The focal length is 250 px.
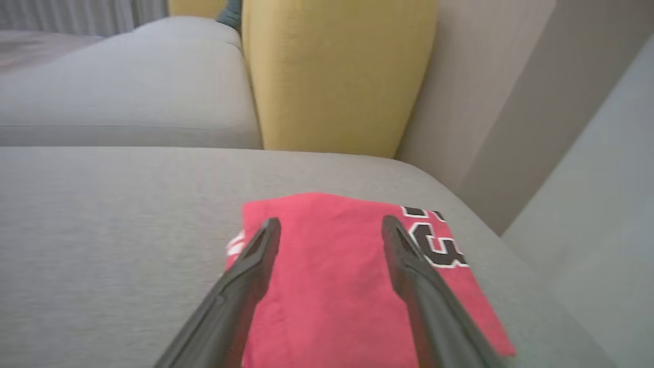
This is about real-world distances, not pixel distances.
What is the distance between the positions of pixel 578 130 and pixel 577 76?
0.467 feet

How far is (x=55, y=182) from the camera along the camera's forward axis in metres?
0.241

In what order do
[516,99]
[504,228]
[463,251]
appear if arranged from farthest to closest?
[504,228] → [516,99] → [463,251]

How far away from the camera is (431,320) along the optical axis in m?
0.064

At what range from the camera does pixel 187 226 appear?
0.225 m

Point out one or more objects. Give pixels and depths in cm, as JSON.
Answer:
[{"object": "black-and-white numeral", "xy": [434, 240], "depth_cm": 22.7}, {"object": "garment", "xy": [332, 286], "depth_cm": 15.4}]

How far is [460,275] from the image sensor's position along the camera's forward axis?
8.45 inches

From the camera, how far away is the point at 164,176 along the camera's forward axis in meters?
0.281

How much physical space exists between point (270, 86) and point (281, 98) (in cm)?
4.0

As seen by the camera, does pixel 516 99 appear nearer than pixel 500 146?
Yes

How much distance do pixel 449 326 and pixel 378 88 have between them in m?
0.499

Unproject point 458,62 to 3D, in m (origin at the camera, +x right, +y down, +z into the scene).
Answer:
(0.239, -0.260, 0.450)

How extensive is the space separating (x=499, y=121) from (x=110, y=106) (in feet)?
2.310

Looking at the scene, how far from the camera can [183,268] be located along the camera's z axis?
7.55 inches

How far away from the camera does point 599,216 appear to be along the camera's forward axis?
466 millimetres

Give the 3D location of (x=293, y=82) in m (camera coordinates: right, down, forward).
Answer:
(-0.061, -0.219, 0.450)

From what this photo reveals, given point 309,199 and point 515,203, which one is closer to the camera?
point 309,199

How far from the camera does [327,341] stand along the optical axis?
12.5 cm
